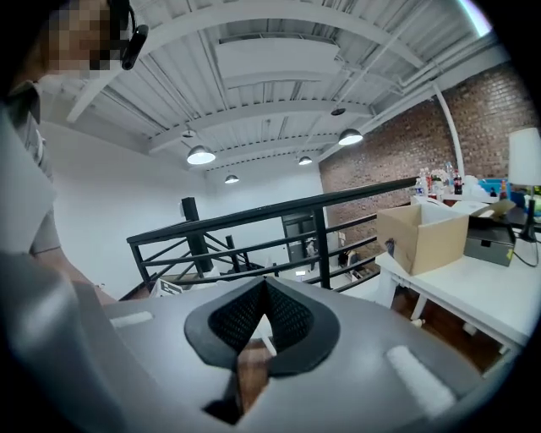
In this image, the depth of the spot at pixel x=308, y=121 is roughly 3073 mm.
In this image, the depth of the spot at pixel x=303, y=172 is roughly 5541 mm.
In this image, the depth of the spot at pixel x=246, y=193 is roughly 5431 mm.
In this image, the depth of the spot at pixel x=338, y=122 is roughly 3132 mm.
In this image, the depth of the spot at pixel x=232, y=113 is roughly 2102 mm.
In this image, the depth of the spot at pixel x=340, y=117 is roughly 2876 mm.
